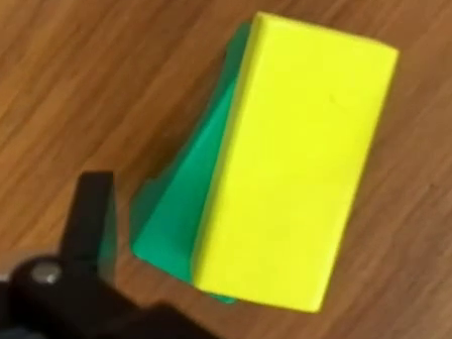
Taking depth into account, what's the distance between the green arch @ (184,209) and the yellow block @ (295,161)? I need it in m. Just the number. 0.031
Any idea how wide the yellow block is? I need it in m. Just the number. 0.031
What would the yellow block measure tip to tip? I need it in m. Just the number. 0.062
